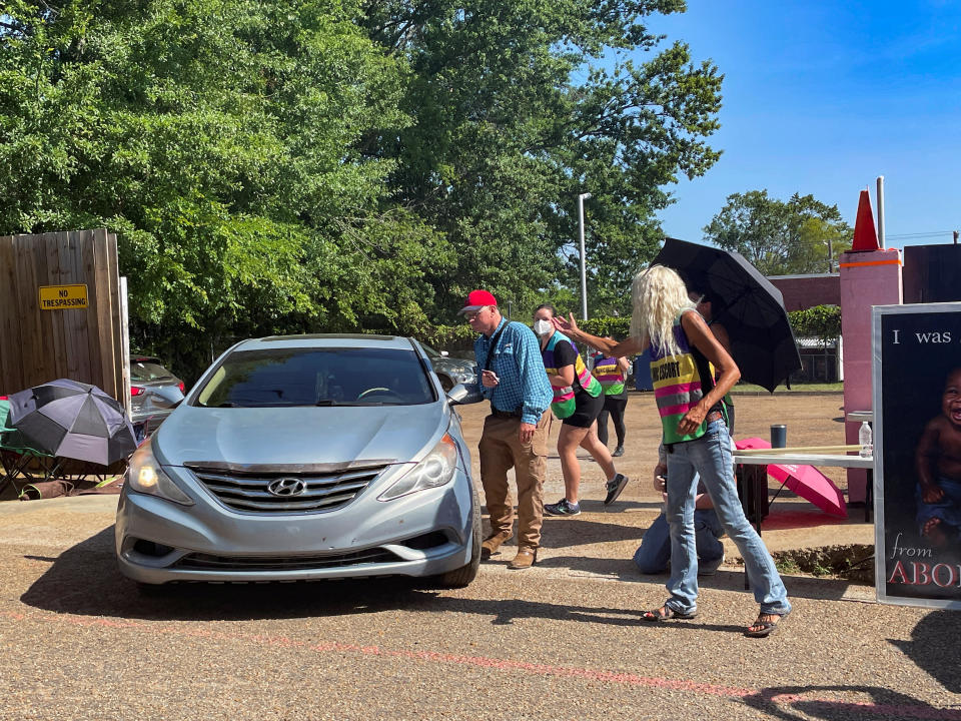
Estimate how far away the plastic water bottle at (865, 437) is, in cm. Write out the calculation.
Opposite edges: (865, 420), (866, 457)
True size ≈ 23.1 cm
Size in the image = √((866 - 865)² + (457 - 420)²) = 37 px
Focal length ≈ 1010 px
Depth = focal length · true size / size in the image = 1010 · 23.1 / 37 = 630.6 cm
